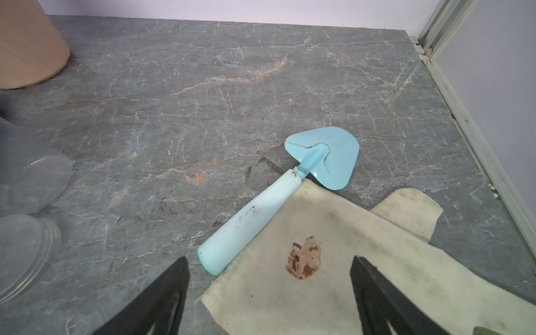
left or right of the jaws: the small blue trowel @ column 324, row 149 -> right
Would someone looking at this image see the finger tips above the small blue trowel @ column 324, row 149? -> no
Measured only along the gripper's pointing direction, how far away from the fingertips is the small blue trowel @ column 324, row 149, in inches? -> 5
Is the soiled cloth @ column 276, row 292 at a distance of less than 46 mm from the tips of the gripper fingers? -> no
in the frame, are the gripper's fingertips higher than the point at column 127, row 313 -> yes
